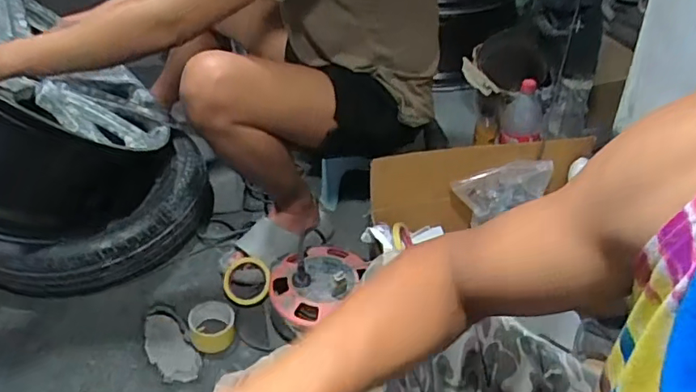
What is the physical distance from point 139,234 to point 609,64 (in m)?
1.112

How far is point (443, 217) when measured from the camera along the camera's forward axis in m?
1.139

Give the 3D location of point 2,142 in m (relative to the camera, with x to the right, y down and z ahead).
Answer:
(-0.693, -0.108, 1.107)

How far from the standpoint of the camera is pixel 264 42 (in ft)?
4.367

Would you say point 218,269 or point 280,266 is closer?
point 280,266

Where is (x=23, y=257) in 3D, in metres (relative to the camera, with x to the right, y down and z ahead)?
(-0.633, 0.121, 1.078)

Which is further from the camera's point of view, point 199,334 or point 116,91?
point 116,91

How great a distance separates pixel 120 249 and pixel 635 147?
3.464ft

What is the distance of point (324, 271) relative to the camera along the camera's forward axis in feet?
3.485

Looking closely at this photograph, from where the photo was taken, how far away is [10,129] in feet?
3.575

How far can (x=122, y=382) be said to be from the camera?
1.006 meters

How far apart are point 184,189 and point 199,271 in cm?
18.4

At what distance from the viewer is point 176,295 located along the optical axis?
3.802ft

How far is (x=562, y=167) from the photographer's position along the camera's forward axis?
1073 millimetres

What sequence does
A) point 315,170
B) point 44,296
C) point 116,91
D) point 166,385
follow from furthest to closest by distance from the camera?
point 315,170
point 116,91
point 44,296
point 166,385

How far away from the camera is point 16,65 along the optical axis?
0.864 m

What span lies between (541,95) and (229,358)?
2.619ft

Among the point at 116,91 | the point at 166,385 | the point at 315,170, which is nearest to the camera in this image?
the point at 166,385

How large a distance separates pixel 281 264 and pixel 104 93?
0.567 m

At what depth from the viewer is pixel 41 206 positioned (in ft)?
4.100

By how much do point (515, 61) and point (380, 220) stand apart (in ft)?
2.244

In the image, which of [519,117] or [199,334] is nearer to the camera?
[199,334]

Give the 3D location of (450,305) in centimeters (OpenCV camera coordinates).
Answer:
(7.7, 8.2, 41.2)
